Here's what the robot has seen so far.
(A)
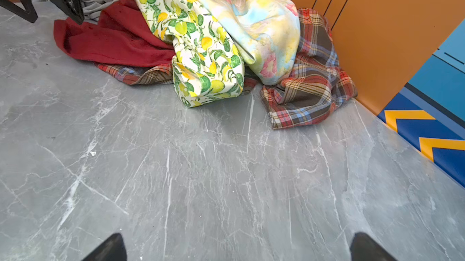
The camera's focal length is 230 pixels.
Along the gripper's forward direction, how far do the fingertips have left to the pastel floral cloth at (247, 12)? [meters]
0.412 m
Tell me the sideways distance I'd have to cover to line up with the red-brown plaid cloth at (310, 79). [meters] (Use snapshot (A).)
0.137 m right
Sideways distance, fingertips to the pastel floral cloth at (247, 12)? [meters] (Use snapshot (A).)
0.024 m right
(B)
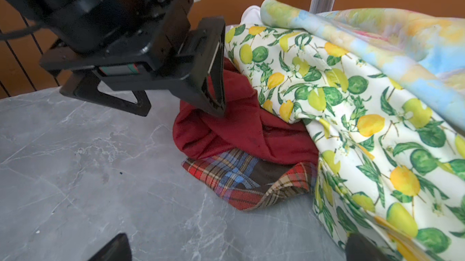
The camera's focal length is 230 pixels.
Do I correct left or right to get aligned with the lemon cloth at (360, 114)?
right
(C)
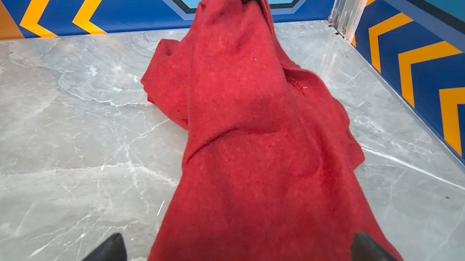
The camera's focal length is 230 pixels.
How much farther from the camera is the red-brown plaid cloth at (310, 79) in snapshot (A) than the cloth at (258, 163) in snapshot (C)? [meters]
0.271 m
